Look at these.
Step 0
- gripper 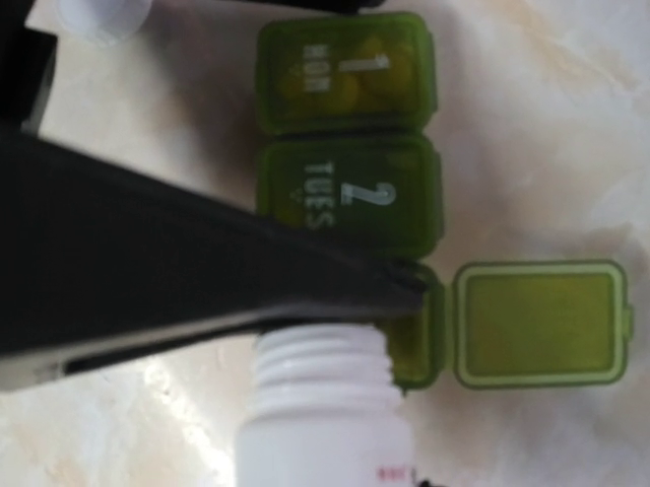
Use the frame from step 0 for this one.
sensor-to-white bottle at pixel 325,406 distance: 0.08 metres
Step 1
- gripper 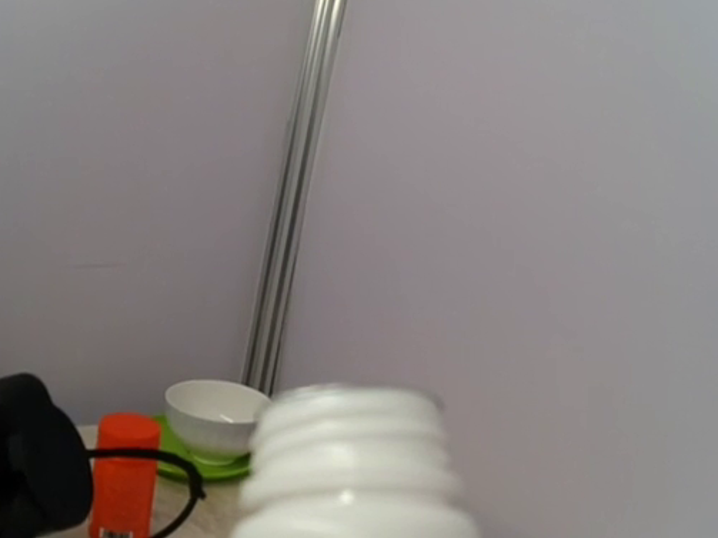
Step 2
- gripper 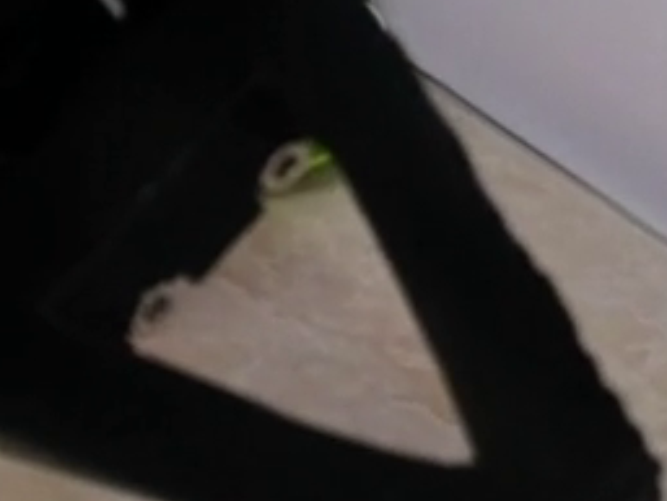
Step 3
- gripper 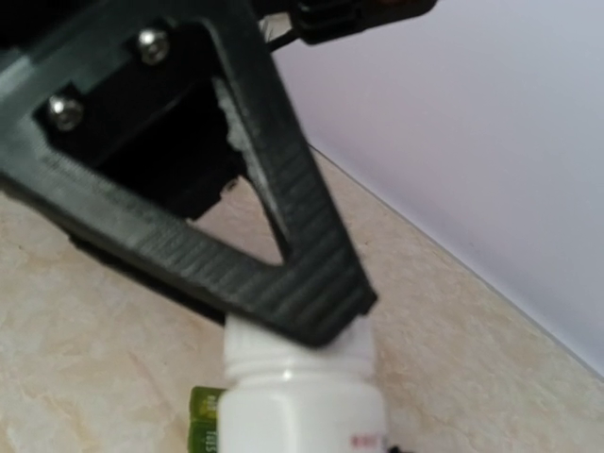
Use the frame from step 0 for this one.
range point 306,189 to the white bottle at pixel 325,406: 0.05 metres
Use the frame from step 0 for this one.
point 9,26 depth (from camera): 0.08 metres
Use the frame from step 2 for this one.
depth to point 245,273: 0.59 metres
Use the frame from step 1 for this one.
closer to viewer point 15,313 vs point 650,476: point 650,476
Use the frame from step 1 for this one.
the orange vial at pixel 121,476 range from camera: 0.56 metres
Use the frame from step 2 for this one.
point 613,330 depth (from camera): 0.59 metres
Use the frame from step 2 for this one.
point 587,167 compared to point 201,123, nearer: point 201,123
